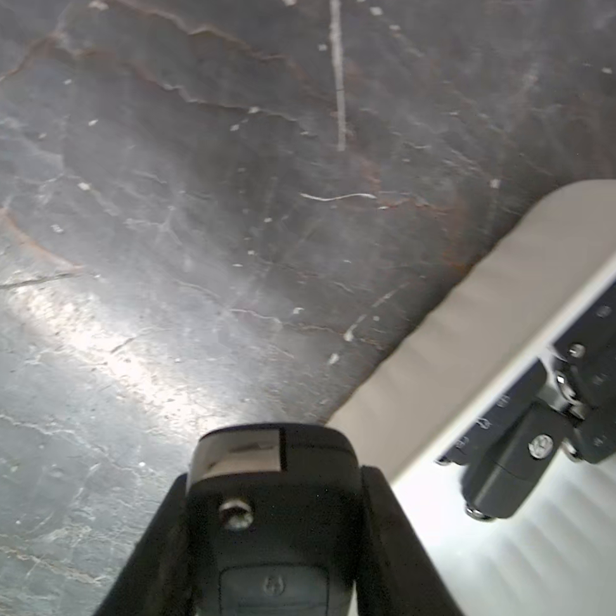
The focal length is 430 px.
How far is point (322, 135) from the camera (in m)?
0.17
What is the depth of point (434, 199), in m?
0.19
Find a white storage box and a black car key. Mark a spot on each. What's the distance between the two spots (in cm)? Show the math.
White storage box: at (567, 579), depth ≈ 21.9 cm
Black car key: at (504, 473), depth ≈ 21.4 cm
Gap across the image ≈ 6.4 cm
Depth gap = 21.9 - 21.4 = 0.5 cm
Straight-line distance = √(gap across the image² + depth gap²) = √(6.4² + 0.5²) = 6.4 cm
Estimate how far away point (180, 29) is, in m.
0.15
